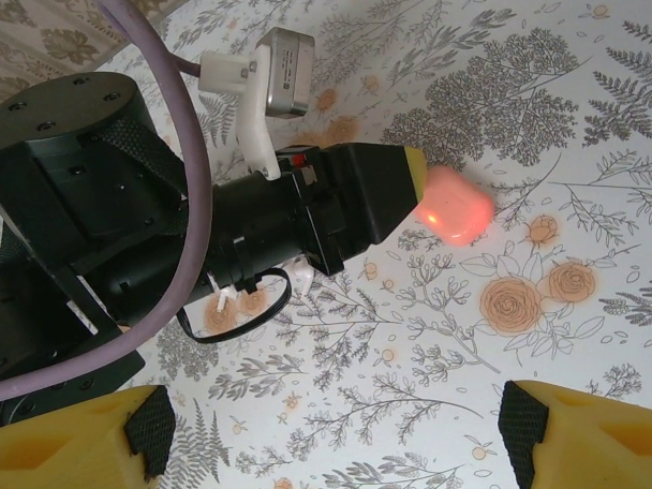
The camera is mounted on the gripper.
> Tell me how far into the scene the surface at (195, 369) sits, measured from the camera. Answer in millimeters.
Estimated at 410 mm.
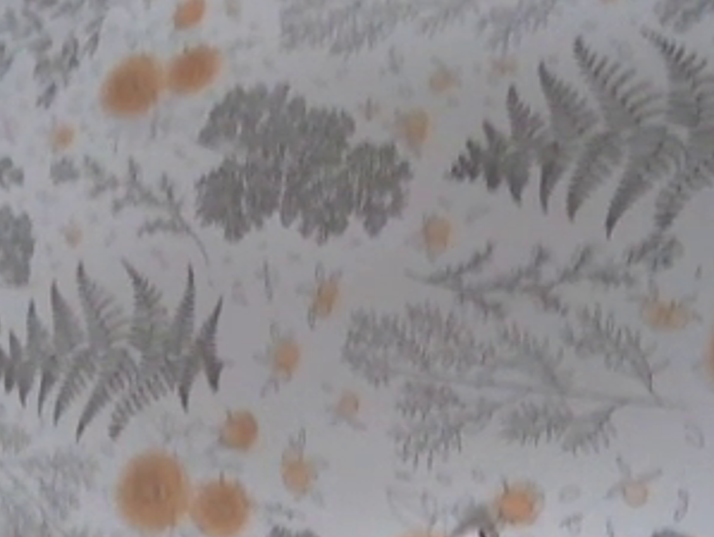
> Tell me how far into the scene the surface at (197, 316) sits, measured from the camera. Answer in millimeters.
Estimated at 487 mm.
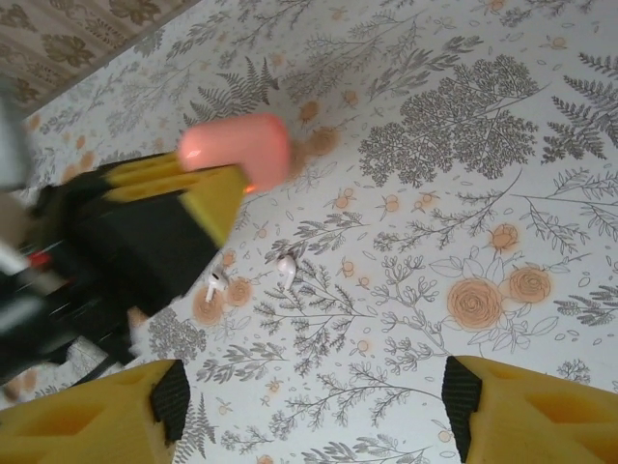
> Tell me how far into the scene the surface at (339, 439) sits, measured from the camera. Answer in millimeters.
Estimated at 317 mm.
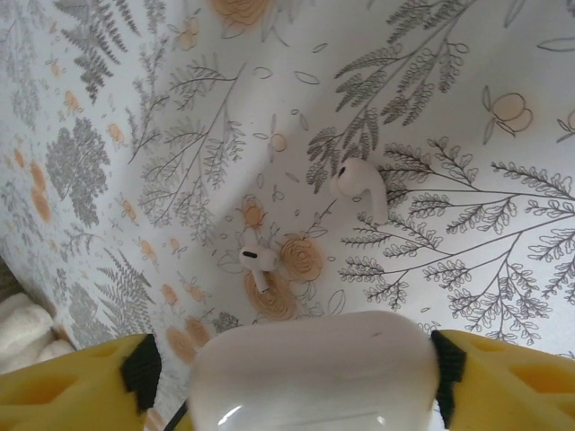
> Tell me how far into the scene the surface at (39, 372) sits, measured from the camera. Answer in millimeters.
Estimated at 70 mm.
